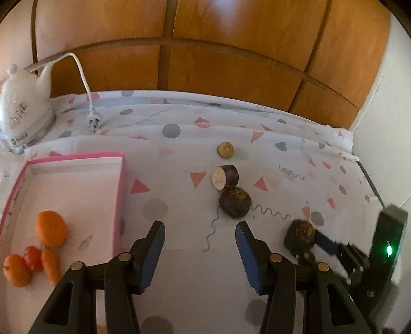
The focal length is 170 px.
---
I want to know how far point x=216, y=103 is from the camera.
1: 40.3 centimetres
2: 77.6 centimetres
1
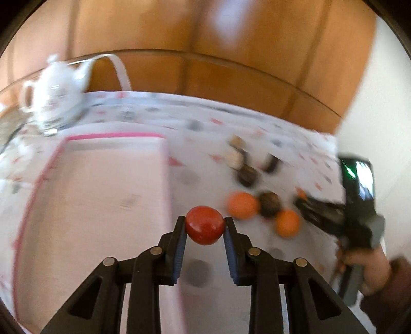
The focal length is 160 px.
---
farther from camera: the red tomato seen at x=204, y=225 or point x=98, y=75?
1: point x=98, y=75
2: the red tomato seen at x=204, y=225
1
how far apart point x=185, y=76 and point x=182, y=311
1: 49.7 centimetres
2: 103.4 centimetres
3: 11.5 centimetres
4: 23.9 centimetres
1
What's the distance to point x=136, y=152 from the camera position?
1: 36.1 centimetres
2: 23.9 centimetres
2
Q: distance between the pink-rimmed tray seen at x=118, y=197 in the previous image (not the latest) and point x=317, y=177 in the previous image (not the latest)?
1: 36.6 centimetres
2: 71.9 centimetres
1
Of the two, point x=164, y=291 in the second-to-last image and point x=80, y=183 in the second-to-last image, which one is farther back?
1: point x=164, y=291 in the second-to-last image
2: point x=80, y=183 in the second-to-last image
2
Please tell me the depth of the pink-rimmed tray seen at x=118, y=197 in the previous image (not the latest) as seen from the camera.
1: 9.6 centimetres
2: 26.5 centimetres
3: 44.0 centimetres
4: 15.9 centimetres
4
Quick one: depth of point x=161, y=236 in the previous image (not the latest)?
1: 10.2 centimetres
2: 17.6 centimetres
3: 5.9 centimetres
1
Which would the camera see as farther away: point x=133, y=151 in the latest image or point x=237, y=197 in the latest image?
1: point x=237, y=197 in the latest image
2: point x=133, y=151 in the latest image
2
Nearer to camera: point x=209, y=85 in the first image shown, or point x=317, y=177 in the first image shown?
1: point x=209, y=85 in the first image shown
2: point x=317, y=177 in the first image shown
2
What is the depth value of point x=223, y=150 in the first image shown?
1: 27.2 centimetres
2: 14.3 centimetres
1
